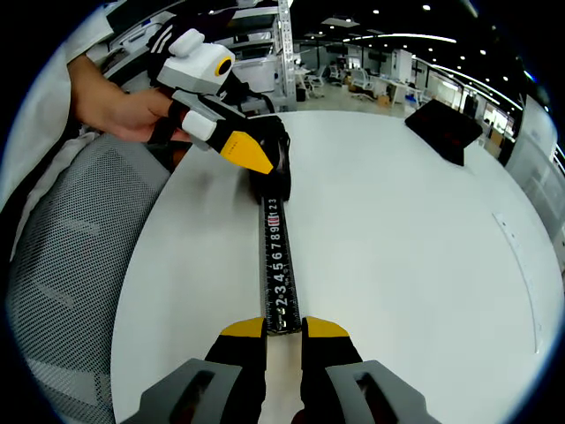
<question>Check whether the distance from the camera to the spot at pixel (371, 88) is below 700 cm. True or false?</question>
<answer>true</answer>
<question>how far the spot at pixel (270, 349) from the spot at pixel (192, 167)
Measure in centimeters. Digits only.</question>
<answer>30.9</answer>
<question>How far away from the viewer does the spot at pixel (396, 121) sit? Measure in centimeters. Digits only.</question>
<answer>44.6</answer>
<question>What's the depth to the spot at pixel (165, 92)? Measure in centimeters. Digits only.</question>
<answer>12.8</answer>
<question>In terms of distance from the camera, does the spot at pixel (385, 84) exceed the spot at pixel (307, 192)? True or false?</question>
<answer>true</answer>
